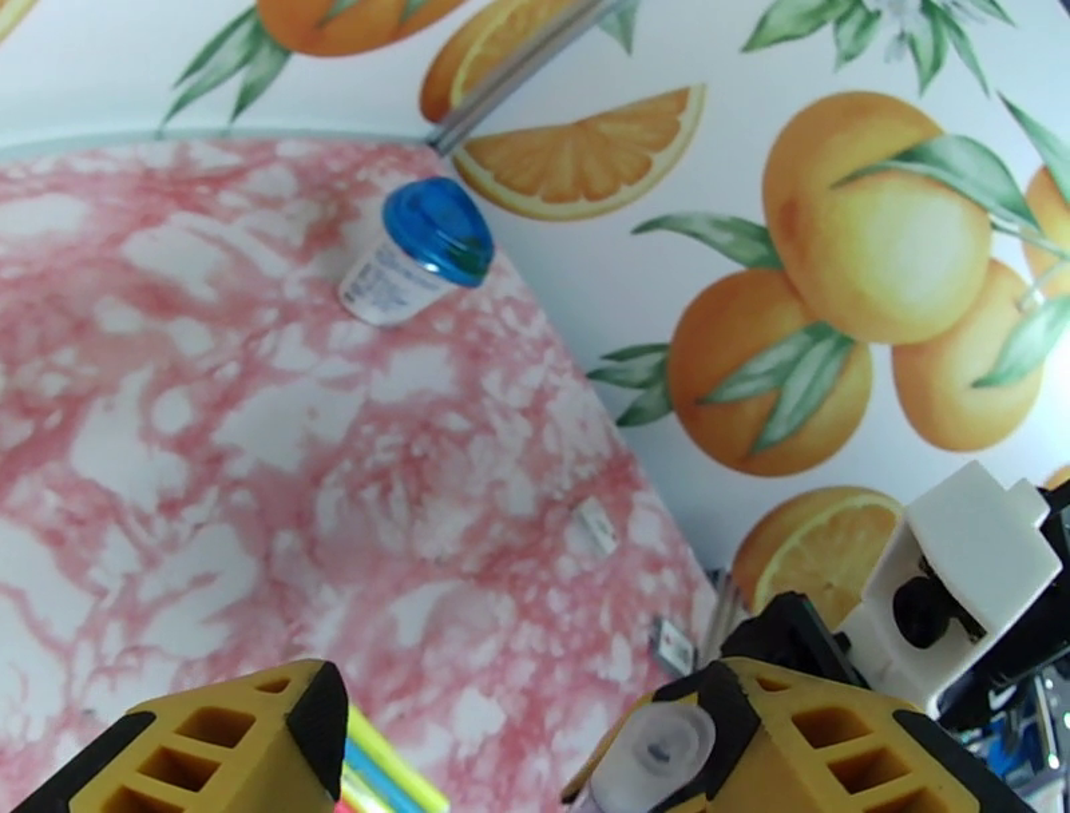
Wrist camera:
How far away from the viewer does the blue-lidded container sit in centimetres? Reply in plain English.

It's about 37.6 centimeters away.

Measured side to side, is the blue-lidded container larger than 23 centimeters? True or false?

False.

